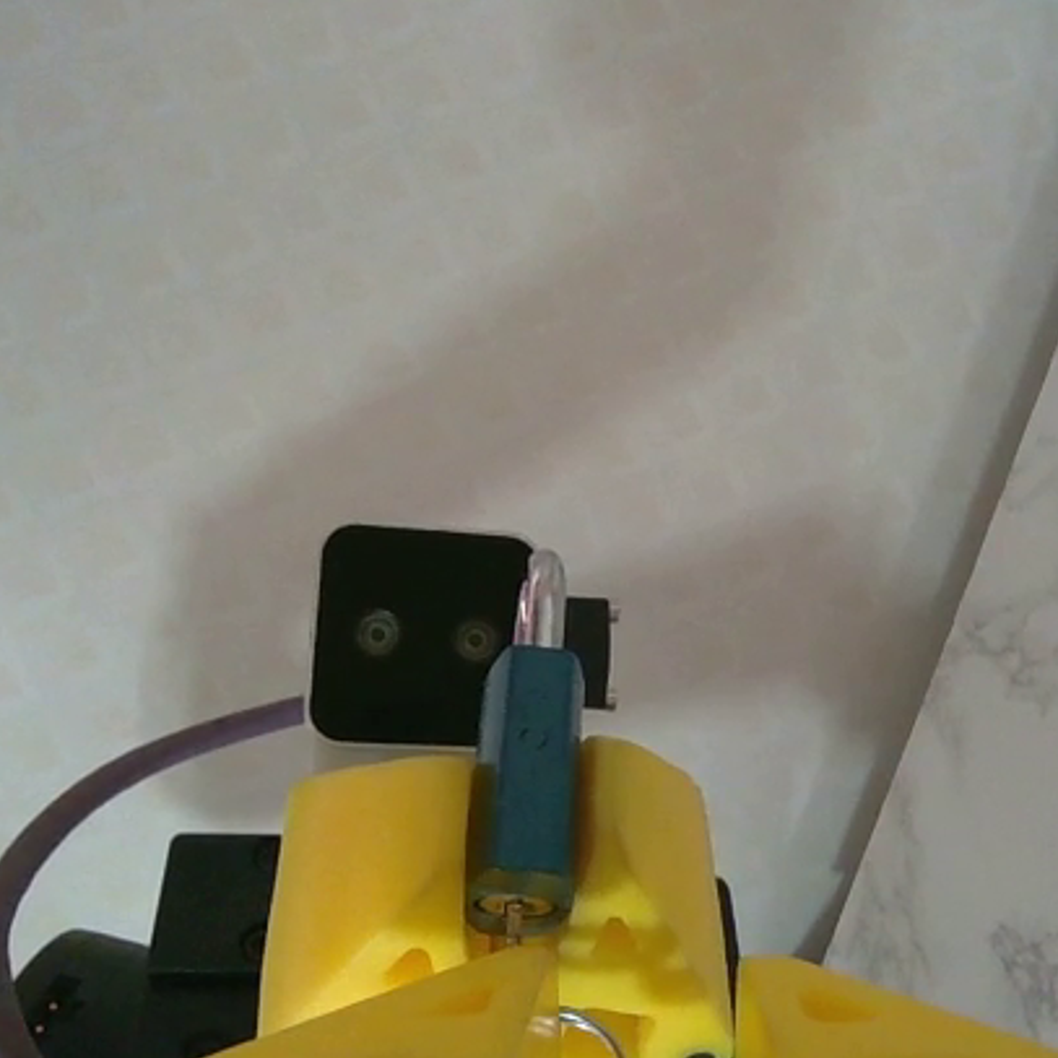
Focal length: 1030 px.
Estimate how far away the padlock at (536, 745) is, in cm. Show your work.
True size ≈ 1.0 cm
Edges: (478, 743), (577, 748)
Apparent size = sqrt((577 - 478)^2 + (748 - 743)^2) = 99 px
Distance from the camera = focal length * true size / apparent size = 1030 * 1.0 / 99 = 10.4 cm
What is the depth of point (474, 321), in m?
0.642
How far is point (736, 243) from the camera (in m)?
0.663
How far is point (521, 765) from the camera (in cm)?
10.0
